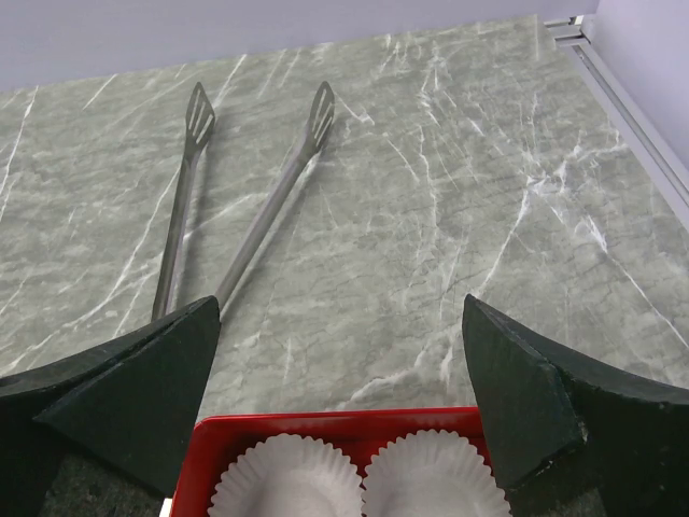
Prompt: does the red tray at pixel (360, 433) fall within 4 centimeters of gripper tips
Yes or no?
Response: no

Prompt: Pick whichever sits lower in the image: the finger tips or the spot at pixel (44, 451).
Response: the spot at pixel (44, 451)

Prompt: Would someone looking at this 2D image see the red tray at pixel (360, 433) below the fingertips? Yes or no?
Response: yes

